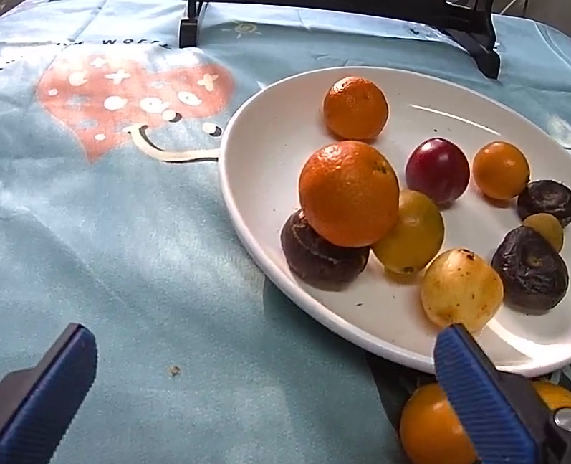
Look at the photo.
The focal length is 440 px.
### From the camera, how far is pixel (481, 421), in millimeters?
86

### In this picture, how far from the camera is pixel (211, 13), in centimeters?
46.7

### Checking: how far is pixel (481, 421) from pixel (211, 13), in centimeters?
50.1

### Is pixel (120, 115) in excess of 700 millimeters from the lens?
No.

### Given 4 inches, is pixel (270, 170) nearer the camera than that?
No.

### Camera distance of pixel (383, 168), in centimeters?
18.1

